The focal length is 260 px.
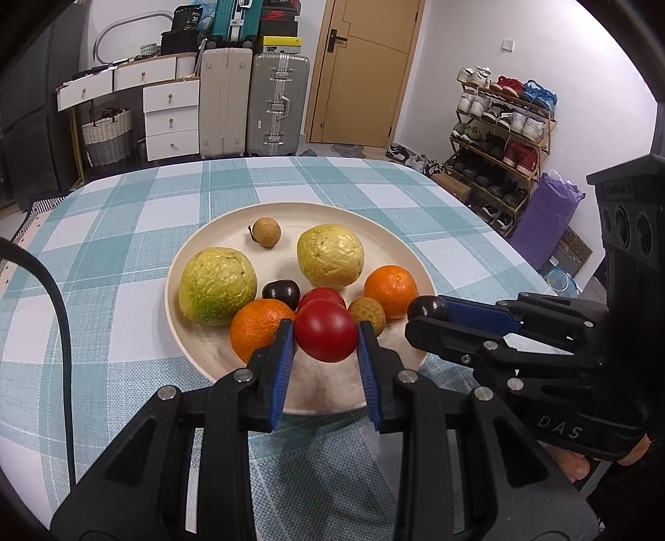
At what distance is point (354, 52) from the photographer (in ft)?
5.19

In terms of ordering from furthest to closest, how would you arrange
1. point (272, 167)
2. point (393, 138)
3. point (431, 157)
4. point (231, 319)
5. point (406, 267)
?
point (393, 138) > point (431, 157) > point (272, 167) > point (406, 267) > point (231, 319)

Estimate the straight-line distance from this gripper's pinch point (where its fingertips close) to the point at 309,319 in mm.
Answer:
23

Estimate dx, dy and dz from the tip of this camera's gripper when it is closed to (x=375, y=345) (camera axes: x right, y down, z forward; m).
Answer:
(0.021, 0.000, -0.031)

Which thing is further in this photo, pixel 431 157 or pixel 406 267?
pixel 431 157

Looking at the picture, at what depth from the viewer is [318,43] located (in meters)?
1.45

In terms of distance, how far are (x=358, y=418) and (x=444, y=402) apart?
0.08 metres

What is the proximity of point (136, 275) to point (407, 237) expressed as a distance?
11.14 inches

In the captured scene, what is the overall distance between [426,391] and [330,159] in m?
0.44

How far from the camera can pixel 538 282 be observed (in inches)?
10.58

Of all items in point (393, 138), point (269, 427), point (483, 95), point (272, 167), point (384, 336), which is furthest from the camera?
point (393, 138)

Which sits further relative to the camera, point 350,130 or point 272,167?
point 350,130

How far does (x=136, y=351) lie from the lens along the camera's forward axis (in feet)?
0.42

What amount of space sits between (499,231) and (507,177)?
38.0 centimetres

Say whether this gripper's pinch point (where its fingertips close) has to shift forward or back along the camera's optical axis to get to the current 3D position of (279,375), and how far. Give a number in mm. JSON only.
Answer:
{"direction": "back", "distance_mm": 48}

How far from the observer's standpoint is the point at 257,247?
21.9 cm

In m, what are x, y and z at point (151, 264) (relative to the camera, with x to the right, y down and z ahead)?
(-0.154, 0.004, 0.189)

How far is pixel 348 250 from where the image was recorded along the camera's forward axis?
17.2 cm

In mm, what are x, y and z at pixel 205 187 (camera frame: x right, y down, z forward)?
(-160, -96, 303)

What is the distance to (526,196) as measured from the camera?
1150 millimetres

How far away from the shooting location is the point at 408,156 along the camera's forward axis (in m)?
2.04

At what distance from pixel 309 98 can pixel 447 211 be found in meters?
1.89

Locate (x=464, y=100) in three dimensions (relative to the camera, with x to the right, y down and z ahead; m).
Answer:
(0.888, -1.014, 1.217)

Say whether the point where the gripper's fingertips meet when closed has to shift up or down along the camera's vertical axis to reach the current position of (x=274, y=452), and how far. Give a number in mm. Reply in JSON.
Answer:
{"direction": "down", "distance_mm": 67}

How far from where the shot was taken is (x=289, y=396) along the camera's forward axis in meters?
0.13

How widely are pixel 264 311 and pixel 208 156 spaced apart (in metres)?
1.56

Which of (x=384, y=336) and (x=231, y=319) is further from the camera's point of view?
(x=384, y=336)
